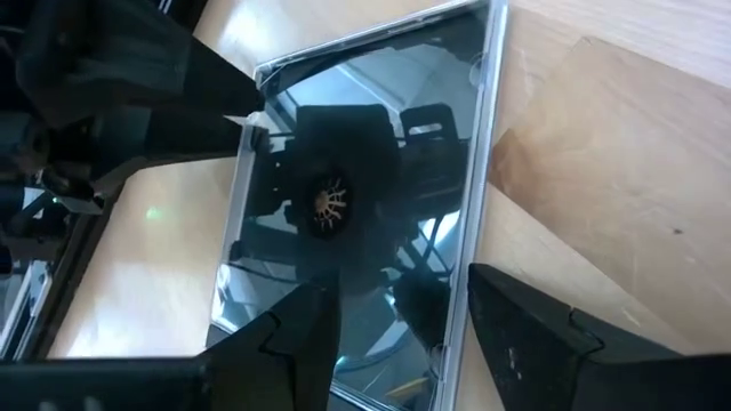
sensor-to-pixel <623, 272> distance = 3.0 inches
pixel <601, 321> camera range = 2.7 inches
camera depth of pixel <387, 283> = 4.5 inches
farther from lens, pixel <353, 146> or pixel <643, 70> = pixel <353, 146>
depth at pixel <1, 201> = 11.2 inches
